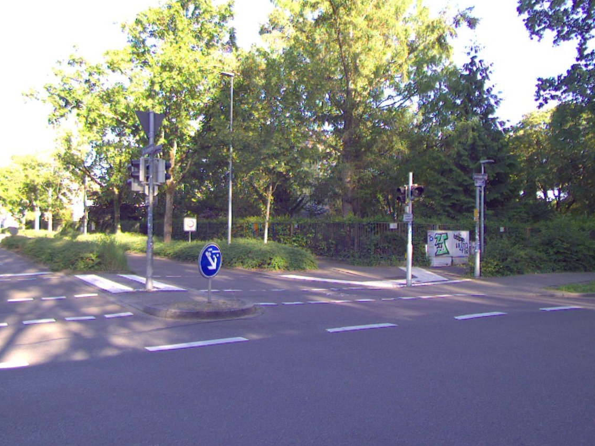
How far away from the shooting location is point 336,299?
464 inches

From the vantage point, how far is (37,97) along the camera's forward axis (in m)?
25.9

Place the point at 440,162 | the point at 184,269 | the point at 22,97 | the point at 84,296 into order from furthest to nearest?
1. the point at 440,162
2. the point at 22,97
3. the point at 184,269
4. the point at 84,296

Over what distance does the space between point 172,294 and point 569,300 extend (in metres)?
9.22

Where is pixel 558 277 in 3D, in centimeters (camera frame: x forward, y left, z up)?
(1797, -850, -173)

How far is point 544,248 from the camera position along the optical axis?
2168 centimetres

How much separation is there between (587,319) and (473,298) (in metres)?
2.93

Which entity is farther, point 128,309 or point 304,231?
point 304,231

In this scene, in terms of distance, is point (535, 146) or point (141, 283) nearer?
point (141, 283)

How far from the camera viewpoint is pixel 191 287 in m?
12.2

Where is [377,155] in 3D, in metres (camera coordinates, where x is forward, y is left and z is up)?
(29.50, -4.41, 3.63)

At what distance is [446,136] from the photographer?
25.2 metres

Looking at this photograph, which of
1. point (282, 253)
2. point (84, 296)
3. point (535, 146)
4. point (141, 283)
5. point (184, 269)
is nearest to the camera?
point (84, 296)

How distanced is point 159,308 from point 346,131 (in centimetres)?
1900

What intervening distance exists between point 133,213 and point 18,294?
158 ft

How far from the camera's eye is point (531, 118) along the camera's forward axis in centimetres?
4412

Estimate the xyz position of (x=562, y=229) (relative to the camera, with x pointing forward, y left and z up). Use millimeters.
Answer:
(21855, -10463, -262)

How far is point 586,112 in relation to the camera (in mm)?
24856

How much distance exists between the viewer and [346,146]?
27017 mm

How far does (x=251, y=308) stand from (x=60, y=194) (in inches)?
2426

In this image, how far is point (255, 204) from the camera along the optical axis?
119 feet

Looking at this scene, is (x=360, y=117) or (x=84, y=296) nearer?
(x=84, y=296)

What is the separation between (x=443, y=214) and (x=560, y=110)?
7.20 metres
